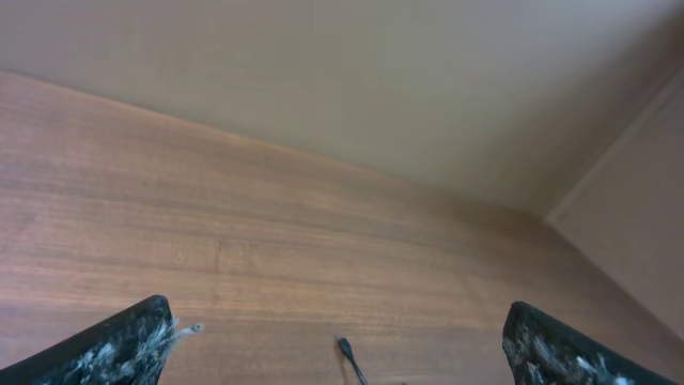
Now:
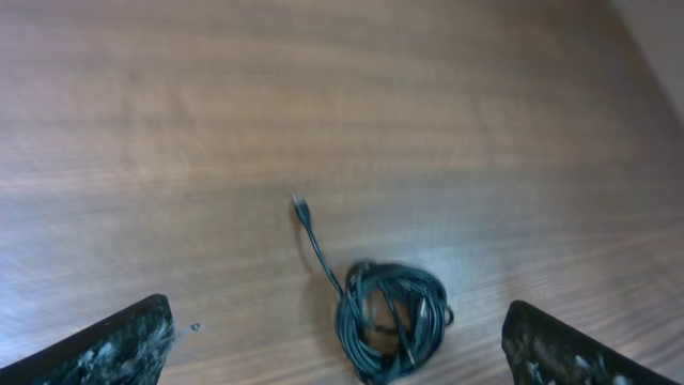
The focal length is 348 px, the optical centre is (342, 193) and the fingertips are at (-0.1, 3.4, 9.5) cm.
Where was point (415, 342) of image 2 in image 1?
out of view
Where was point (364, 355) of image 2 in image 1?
out of view
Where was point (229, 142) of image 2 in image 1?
[286, 292]
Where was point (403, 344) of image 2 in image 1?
out of view
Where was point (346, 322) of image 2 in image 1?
out of view
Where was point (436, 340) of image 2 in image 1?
out of view
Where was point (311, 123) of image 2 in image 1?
[344, 283]
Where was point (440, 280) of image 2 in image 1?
out of view
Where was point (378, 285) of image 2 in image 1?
out of view
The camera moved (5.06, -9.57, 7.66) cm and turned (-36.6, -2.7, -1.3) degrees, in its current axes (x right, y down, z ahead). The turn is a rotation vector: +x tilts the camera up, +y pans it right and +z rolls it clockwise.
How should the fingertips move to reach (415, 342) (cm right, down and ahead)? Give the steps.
Match in image 1: out of view, so can't triangulate
Depth ≈ 27.2 cm
Right of the camera ≈ 5.7 cm
Down from the camera ≈ 11.8 cm
Offset = (right, down, depth) − fingertips = (5.7, 11.8, 27.2) − (-0.1, 3.4, 9.5) = (5.8, 8.4, 17.7) cm
Between the fingers? no
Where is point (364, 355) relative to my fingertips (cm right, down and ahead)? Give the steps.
Match in image 1: out of view, so can't triangulate
Depth ≈ 25.4 cm
Right of the camera = (x − centre x) × depth / focal length = (364 − 342) × 25.4 / 348 = 1.6 cm
Down from the camera = (y − centre y) × depth / focal length = (355 − 193) × 25.4 / 348 = 11.8 cm
Offset = (right, down, depth) − fingertips = (1.6, 11.8, 25.4) − (-0.1, 3.4, 9.5) = (1.7, 8.4, 15.9) cm
Between the fingers? no
